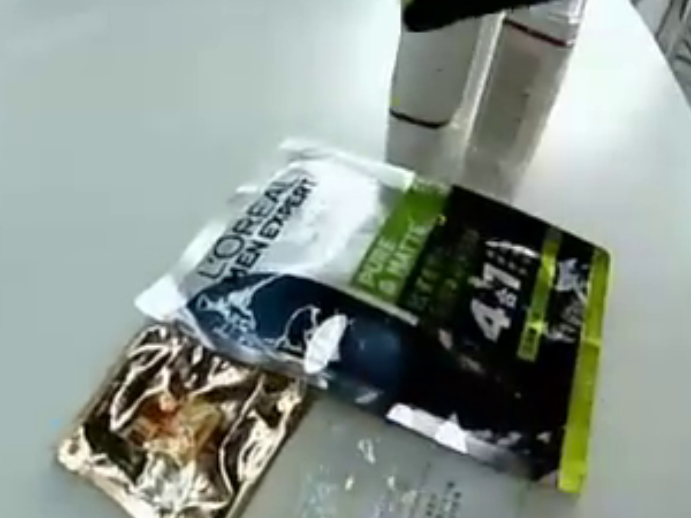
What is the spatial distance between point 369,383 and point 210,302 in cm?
6.2

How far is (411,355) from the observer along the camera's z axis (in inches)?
6.08

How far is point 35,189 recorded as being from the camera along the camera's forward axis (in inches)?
8.35

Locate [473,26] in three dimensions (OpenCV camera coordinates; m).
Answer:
(0.046, -0.092, 0.168)

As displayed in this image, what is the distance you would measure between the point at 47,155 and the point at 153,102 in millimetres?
69

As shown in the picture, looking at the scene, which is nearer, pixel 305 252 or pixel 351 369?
pixel 351 369

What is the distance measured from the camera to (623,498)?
125mm

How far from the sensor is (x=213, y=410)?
138mm

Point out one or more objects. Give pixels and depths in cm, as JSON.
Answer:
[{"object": "white-and-navy pouch", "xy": [286, 261], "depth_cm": 17.7}, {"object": "black-green packet", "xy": [494, 318], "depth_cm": 16.7}, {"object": "gold sachet", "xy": [180, 431], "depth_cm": 13.3}]

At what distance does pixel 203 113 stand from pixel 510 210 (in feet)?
0.548

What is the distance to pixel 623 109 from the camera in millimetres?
318

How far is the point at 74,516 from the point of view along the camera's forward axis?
0.113 metres

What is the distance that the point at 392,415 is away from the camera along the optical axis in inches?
5.50

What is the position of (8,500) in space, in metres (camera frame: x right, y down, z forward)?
(-0.110, 0.069, 0.113)

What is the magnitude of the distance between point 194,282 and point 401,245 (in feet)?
0.258

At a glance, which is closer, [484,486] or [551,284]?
[484,486]

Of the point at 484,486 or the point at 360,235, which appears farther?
the point at 360,235

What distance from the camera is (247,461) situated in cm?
12.9
